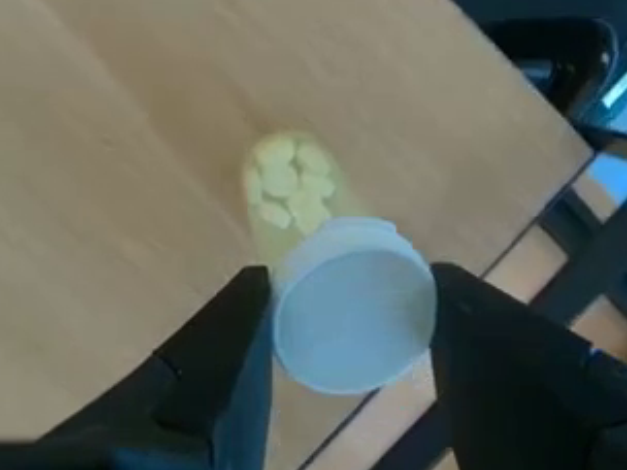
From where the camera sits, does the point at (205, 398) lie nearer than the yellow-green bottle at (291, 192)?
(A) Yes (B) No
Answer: A
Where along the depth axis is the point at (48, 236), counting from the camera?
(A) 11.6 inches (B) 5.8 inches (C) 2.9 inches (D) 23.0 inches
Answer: B
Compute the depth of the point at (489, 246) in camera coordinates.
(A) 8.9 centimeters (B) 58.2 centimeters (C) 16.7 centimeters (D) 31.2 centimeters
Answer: C
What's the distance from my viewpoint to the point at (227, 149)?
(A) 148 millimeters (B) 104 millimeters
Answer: A
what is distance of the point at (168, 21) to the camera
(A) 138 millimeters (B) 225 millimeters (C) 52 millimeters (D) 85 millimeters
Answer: A
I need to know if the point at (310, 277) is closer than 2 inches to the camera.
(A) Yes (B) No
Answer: B
